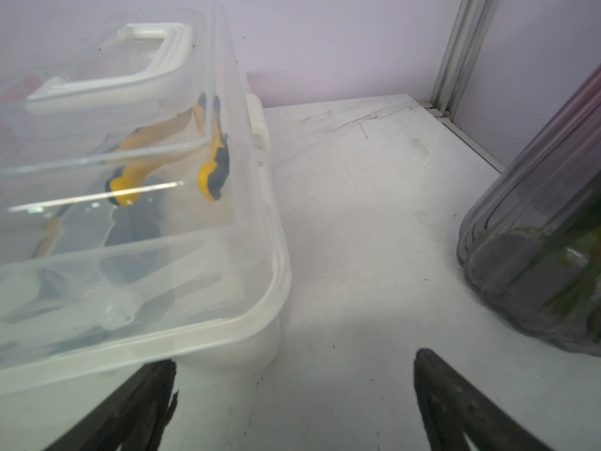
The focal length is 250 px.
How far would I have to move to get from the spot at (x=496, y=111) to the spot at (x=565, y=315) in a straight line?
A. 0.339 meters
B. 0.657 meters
A
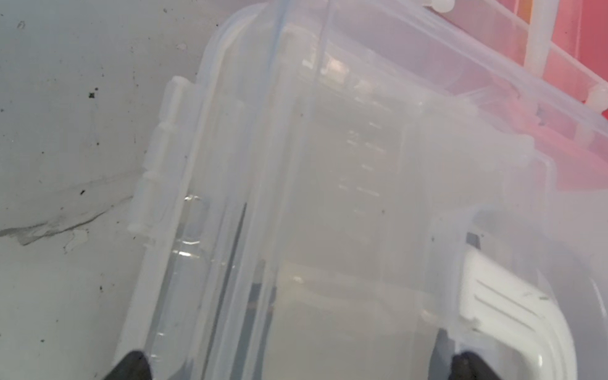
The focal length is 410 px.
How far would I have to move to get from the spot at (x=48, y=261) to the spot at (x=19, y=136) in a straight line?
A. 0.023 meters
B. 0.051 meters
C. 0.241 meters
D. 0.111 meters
B
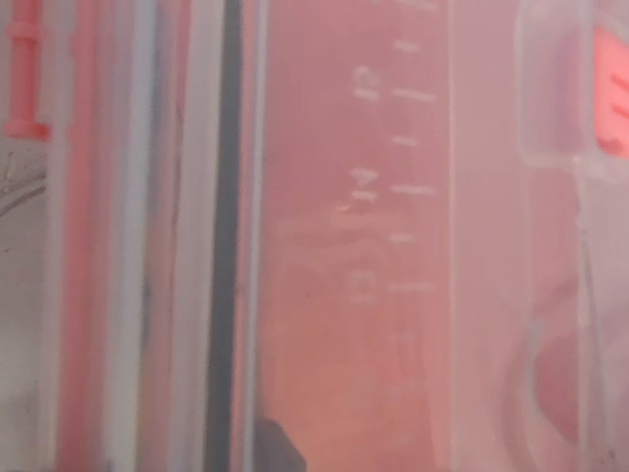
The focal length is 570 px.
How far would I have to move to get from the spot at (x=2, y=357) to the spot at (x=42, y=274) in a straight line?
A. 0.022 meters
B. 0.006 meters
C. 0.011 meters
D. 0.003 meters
A
